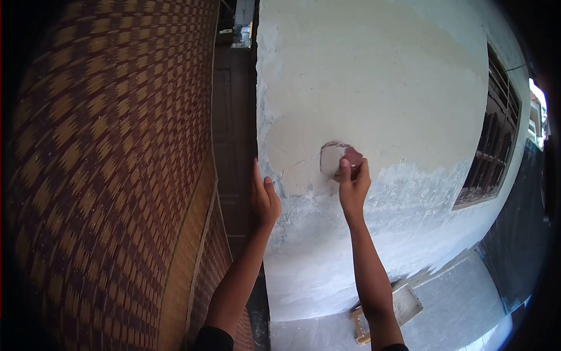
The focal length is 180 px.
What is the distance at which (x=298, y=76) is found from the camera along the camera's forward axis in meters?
0.310

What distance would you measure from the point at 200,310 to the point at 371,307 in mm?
400

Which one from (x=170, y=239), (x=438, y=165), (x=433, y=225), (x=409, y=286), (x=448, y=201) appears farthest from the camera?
(x=409, y=286)

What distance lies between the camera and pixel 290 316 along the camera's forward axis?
110.3cm

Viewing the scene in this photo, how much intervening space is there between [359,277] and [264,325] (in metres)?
1.344

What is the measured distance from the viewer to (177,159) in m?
0.253

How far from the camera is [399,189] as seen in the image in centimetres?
48.0

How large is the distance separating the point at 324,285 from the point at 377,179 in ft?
2.126

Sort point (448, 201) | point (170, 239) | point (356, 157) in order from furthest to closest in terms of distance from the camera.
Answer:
point (448, 201)
point (356, 157)
point (170, 239)

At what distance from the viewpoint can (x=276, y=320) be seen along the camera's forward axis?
113.3 cm

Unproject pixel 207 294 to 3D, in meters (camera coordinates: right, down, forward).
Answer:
(-0.197, 0.311, 0.384)

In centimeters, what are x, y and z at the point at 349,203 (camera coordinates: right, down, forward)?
(14.4, 4.9, 35.1)

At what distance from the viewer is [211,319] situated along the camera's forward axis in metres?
0.260

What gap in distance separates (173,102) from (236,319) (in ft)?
1.366

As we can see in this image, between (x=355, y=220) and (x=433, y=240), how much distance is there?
2.831 ft

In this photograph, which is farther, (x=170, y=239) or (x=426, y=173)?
(x=426, y=173)

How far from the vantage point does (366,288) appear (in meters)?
0.304

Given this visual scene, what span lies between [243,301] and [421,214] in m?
0.717

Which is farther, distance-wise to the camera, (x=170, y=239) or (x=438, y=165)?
(x=438, y=165)

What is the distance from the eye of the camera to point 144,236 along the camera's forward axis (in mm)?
155

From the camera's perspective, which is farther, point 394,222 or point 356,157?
point 394,222

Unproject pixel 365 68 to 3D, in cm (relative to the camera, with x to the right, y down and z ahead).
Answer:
(18.1, -23.6, 29.7)

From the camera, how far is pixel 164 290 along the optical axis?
0.642 feet
